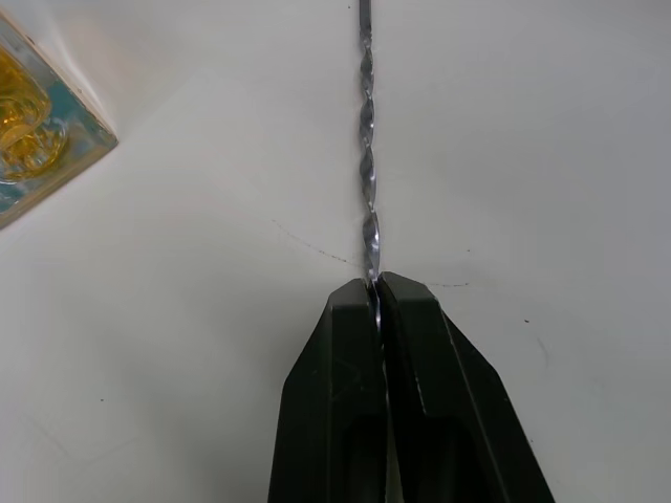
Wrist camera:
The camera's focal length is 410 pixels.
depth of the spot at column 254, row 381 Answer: Roughly 10.0 centimeters from the viewpoint.
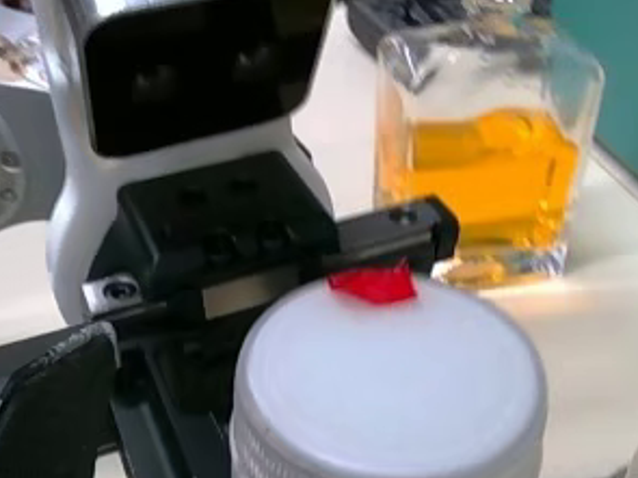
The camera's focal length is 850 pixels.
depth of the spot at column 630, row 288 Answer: Roughly 43.1 centimeters from the viewpoint.
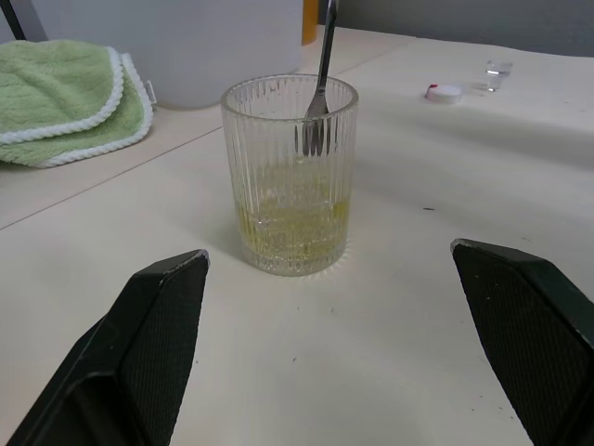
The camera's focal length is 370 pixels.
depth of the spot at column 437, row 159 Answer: Roughly 31.8 centimeters from the viewpoint.
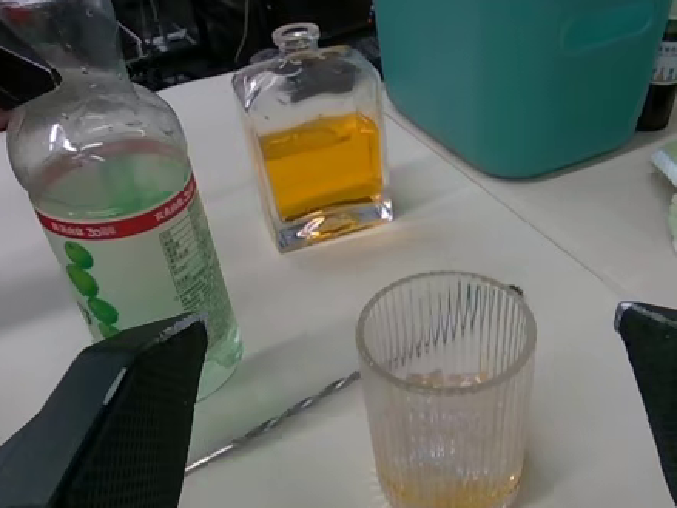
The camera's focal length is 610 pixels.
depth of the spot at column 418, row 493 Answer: Roughly 24.6 centimeters from the viewpoint.
